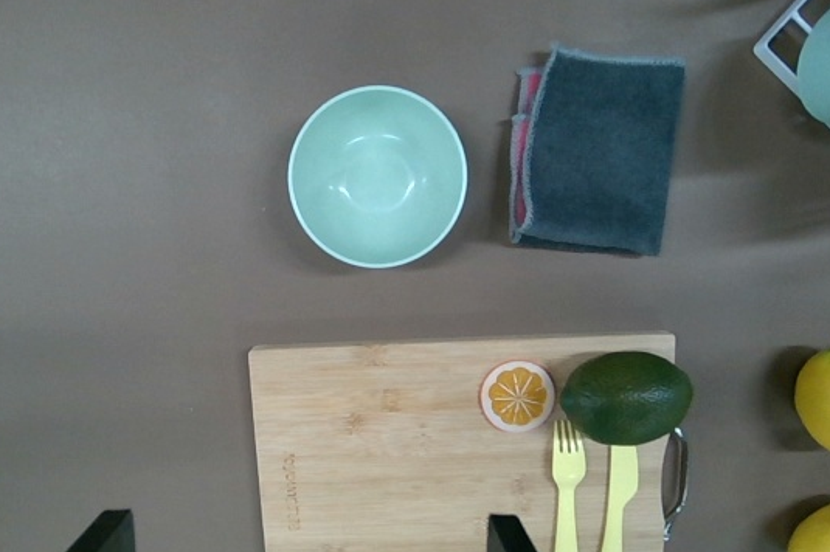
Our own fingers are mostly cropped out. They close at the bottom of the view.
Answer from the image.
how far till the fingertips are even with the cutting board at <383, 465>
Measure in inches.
12.1in

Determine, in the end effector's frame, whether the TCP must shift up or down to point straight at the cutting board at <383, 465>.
down

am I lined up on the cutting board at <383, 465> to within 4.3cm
nope

